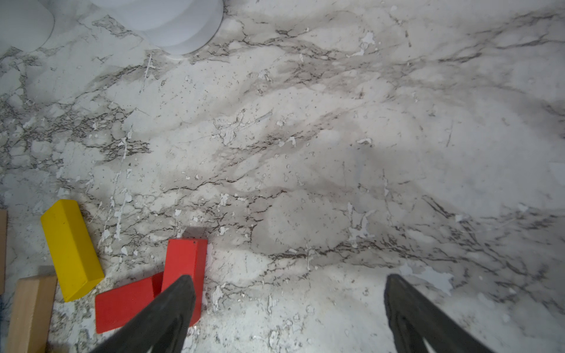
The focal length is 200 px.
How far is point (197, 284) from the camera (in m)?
0.163
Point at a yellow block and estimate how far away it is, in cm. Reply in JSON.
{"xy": [73, 254], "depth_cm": 18.6}
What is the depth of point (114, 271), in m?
0.192
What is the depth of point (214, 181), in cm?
18.7
